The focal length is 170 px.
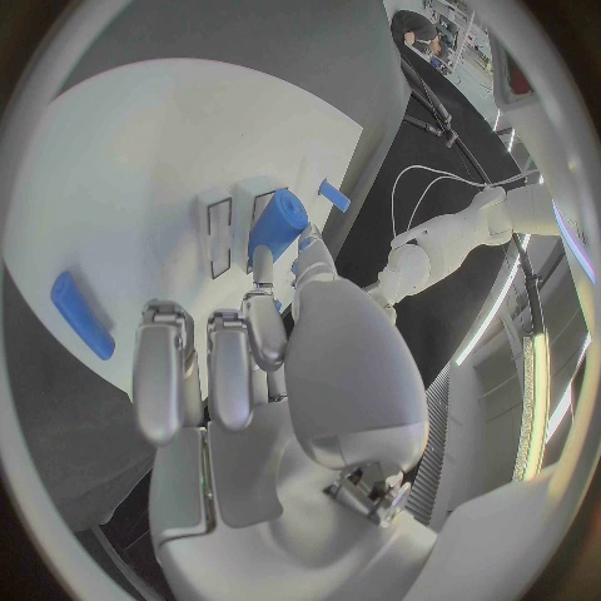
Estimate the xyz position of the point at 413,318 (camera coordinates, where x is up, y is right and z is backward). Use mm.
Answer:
(-83, 660, -801)

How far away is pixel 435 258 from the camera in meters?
0.278

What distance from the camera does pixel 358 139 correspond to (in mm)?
228

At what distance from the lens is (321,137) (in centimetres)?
15.0

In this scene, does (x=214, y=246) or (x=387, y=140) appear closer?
(x=214, y=246)

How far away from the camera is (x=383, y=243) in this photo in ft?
2.151

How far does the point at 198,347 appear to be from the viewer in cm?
18.0

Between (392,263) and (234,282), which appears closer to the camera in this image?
(234,282)

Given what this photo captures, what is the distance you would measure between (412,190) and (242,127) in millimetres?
700

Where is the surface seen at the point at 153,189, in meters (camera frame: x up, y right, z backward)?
(0.046, -0.073, -0.062)

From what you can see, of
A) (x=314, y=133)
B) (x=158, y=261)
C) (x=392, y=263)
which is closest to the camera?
(x=158, y=261)

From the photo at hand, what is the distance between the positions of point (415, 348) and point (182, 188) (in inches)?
44.20

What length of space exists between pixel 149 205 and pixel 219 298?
112 millimetres

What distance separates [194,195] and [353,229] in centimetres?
71.8

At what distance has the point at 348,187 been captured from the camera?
13.47 inches

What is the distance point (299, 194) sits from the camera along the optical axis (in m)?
0.181

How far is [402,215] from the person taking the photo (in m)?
0.569
